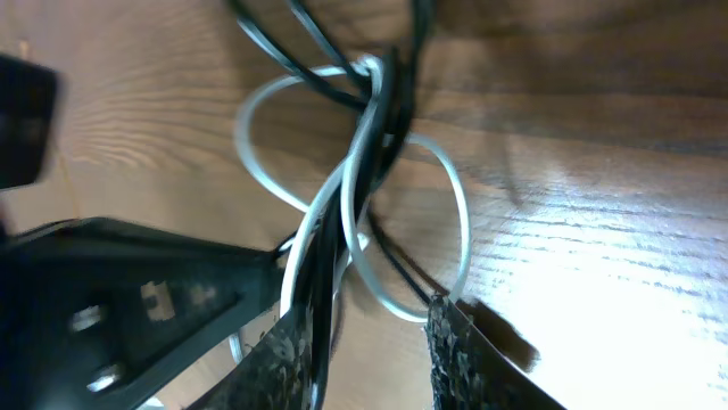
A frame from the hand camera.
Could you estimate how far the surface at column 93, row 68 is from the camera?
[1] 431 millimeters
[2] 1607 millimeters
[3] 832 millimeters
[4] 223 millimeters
1
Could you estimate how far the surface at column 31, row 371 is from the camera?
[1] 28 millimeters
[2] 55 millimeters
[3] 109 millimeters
3
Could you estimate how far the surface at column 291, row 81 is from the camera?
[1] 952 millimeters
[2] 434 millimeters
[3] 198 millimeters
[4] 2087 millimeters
3
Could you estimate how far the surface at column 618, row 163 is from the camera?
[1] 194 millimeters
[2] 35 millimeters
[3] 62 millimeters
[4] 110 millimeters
4
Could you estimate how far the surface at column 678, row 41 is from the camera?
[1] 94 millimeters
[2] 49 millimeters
1
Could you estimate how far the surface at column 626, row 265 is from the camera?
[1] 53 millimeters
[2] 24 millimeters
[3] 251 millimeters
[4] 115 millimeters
4
